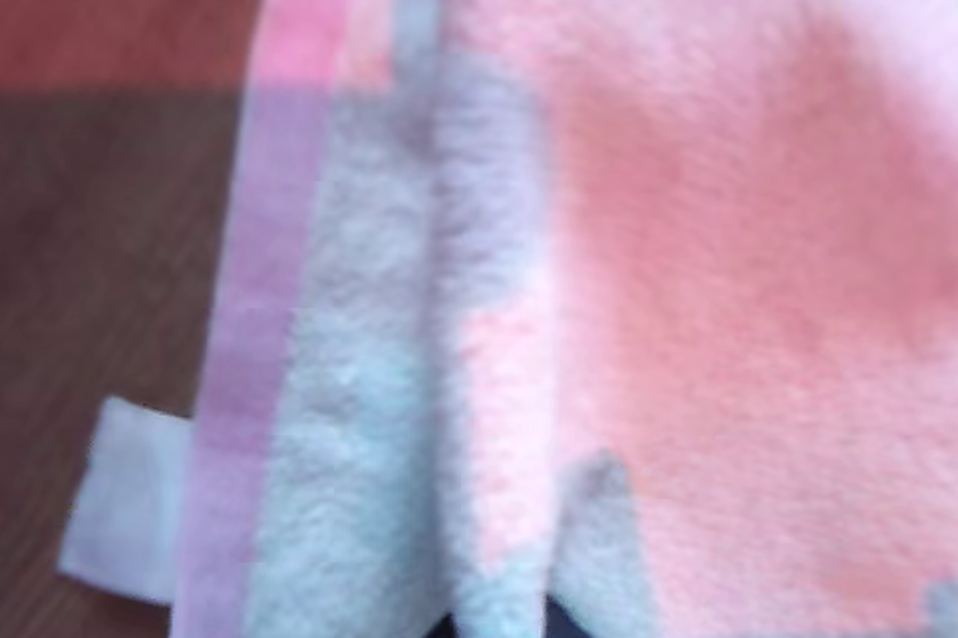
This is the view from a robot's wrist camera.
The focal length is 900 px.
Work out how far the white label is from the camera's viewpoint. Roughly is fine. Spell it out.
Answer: six inches
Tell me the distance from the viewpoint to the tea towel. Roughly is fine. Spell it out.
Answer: six inches
